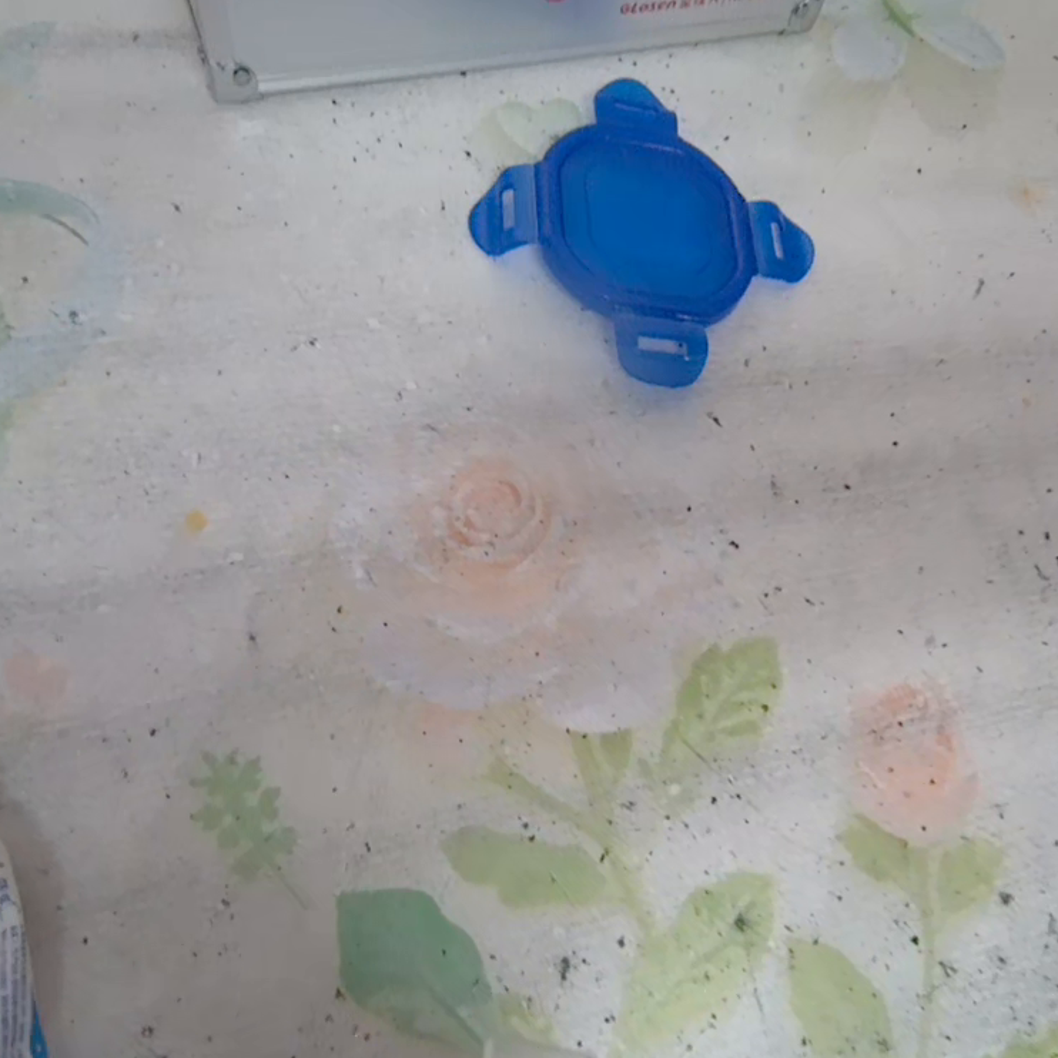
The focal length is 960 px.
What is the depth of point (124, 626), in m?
0.272
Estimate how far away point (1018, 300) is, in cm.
39.1
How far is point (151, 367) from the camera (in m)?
0.303
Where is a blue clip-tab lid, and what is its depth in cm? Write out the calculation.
Location: (646, 234)
Edge pixels: (547, 153), (725, 314)
Size in the image = sqrt((725 - 547)^2 + (314 - 153)^2) = 240 px
Real size ≈ 8.5 cm
Depth = focal length * real size / size in the image = 960 * 8.5 / 240 = 34.0 cm
